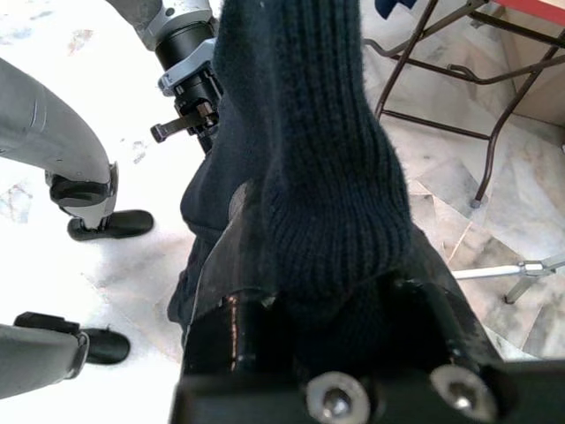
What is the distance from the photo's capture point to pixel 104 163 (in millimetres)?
493

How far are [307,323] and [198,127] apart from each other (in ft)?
0.833

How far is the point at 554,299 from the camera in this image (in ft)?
3.734

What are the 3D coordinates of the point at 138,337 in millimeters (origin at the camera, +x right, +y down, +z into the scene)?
(-326, 293, 801)

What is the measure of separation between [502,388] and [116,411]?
0.882 meters

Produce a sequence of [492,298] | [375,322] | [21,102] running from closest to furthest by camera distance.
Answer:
1. [375,322]
2. [21,102]
3. [492,298]

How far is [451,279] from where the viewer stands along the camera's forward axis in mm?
71

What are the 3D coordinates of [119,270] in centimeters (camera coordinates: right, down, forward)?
(-38.5, 14.8, 83.9)

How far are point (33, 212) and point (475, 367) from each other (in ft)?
3.252

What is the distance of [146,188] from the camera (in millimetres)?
931

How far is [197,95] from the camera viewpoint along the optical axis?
0.922 ft

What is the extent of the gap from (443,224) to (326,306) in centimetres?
116.6

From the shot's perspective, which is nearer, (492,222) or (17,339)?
(17,339)

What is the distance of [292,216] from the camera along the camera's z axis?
0.200 ft

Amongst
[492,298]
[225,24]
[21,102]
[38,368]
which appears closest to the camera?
[225,24]

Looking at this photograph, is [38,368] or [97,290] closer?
[38,368]

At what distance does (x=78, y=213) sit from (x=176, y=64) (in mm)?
425

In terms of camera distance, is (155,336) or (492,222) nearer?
(155,336)

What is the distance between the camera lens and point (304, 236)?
0.060m

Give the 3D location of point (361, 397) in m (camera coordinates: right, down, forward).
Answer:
(0.013, 0.032, 0.060)

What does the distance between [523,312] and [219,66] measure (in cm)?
130.1

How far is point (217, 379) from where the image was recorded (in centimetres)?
6.0

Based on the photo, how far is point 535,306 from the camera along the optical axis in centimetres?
110.7
